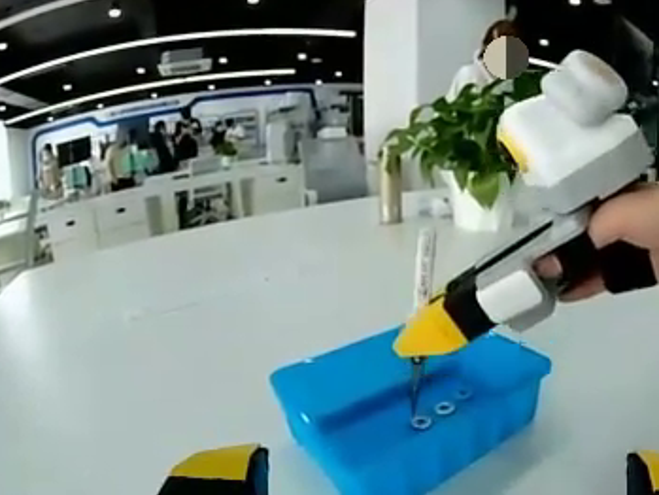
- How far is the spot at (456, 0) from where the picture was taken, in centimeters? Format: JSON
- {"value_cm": 247.7}
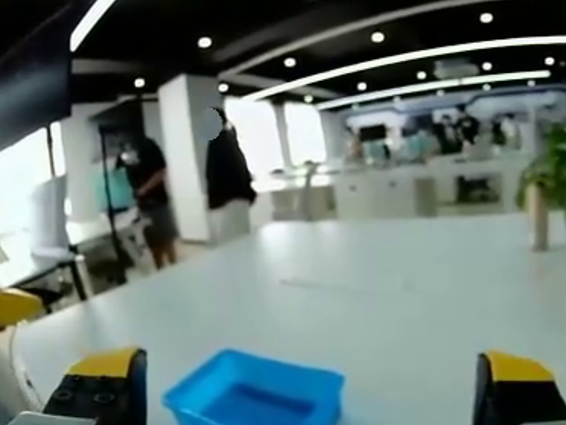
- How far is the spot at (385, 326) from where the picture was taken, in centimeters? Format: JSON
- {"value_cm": 47.5}
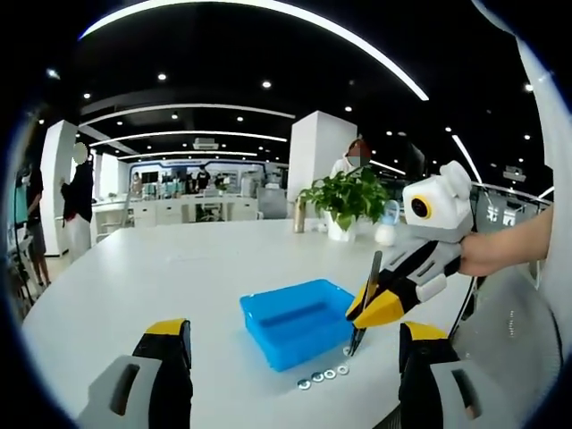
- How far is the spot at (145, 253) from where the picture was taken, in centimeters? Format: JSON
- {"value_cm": 49.8}
